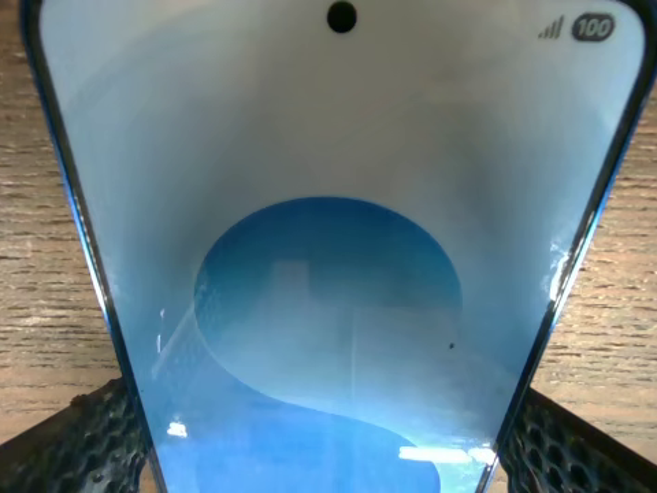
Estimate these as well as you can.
how far to the phone from the fingertips
A rough figure will do. Spell it out.
two inches
